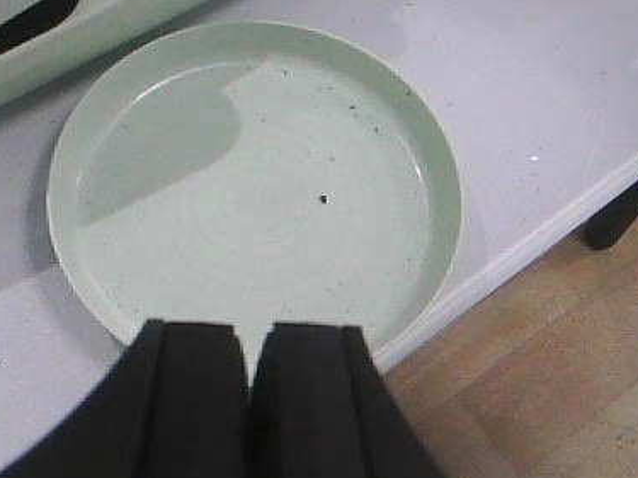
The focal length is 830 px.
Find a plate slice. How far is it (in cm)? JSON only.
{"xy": [250, 176], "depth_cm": 39.1}
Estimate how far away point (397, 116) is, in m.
0.41
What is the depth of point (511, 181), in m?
0.40
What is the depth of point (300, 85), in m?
0.42
